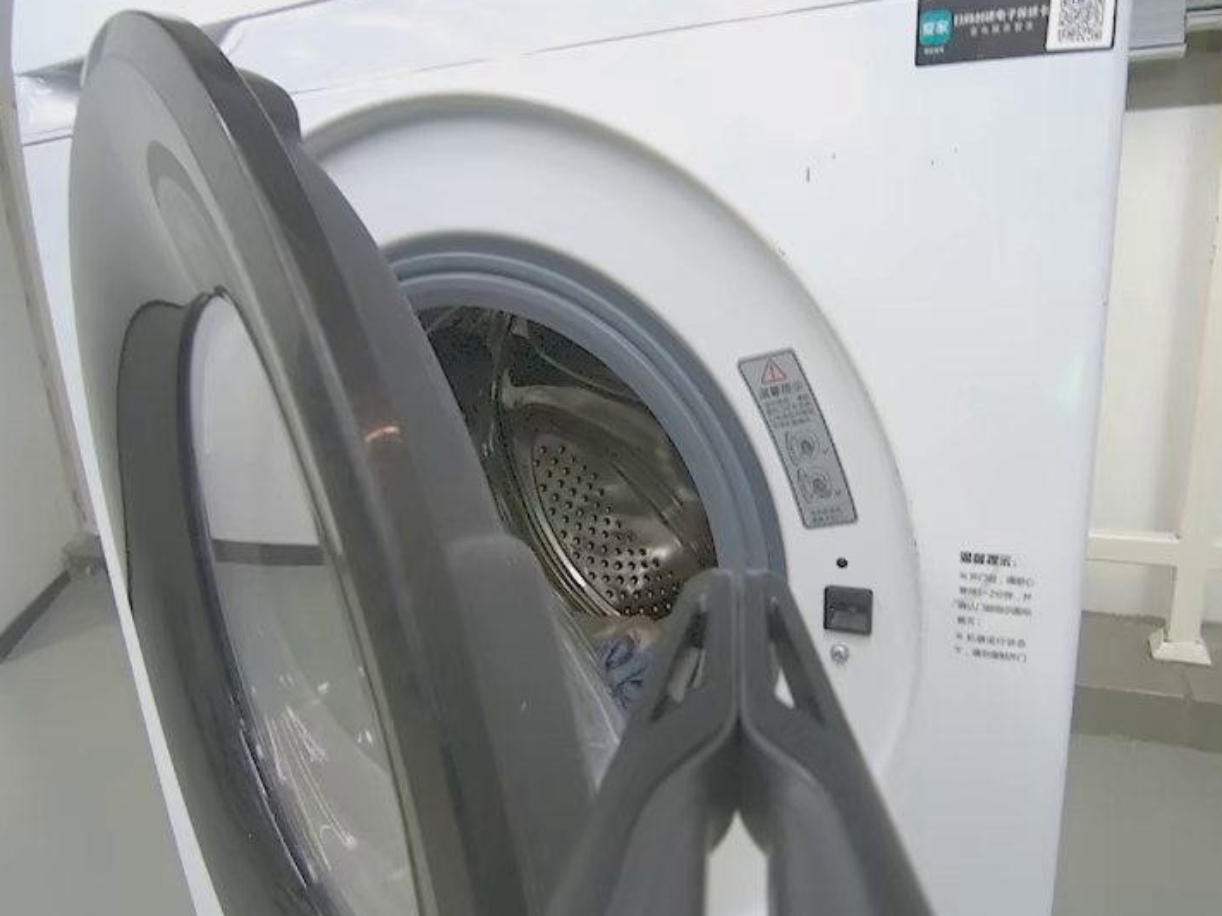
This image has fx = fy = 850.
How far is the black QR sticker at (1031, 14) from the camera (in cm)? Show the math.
Physical size ≈ 6.8 cm
Edges: (916, 25), (1118, 7)
Size in the image = √((1118 - 916)² + (25 - 7)²) = 203 px
Depth = focal length × physical size / size in the image = 850 × 6.8 / 203 = 28.5 cm
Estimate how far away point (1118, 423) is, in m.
1.057
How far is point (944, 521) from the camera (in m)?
0.333
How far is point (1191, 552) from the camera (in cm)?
101.7
